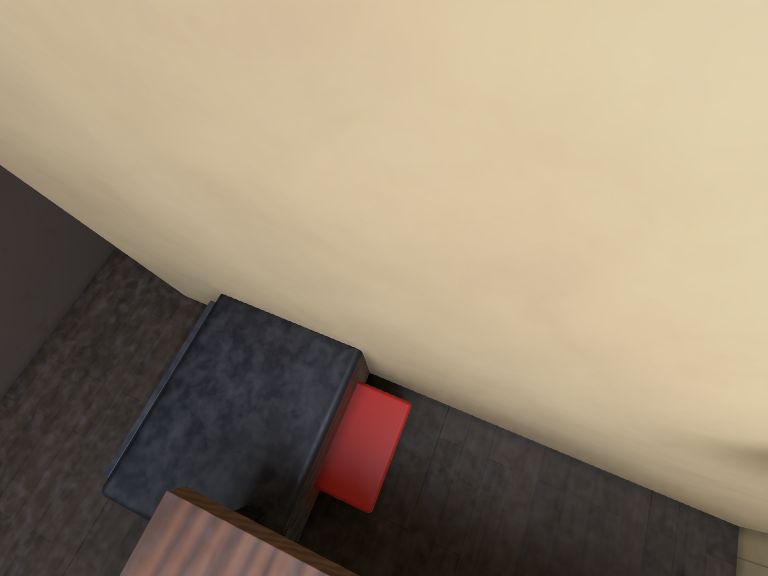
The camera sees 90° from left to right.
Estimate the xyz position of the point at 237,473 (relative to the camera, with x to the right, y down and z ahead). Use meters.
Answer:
(-0.428, 0.541, 1.120)

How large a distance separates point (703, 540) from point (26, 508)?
8.287ft

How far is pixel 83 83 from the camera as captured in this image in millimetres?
445

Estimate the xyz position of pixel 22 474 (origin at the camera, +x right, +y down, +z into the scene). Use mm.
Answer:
(-1435, 741, 1523)

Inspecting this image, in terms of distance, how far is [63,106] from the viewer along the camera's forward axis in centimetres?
52.0

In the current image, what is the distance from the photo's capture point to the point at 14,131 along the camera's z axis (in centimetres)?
69.0

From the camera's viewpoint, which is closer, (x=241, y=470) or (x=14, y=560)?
(x=241, y=470)

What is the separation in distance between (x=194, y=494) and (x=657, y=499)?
1.586m

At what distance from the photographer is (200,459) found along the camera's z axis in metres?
1.137

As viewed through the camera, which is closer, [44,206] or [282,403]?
[282,403]

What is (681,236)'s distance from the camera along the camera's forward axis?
0.295 metres

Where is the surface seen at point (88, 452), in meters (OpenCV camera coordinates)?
(-1.192, 0.663, 1.547)

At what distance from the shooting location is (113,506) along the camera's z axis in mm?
1471

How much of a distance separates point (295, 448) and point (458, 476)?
69.1 centimetres

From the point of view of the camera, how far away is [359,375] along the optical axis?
4.514 ft

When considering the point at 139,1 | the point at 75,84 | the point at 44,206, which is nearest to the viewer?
the point at 139,1

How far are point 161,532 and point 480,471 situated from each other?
3.646 feet

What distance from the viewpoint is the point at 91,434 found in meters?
1.573

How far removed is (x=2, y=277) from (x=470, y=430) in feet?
6.291

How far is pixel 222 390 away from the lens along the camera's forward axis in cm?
121.1

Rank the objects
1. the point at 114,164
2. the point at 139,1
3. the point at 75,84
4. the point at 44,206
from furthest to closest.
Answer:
the point at 44,206, the point at 114,164, the point at 75,84, the point at 139,1

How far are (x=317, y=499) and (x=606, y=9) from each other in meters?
1.624

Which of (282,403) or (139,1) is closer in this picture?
(139,1)
